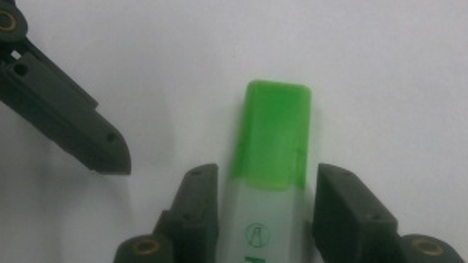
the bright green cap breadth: 2 cm.
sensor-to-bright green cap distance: 10 cm.
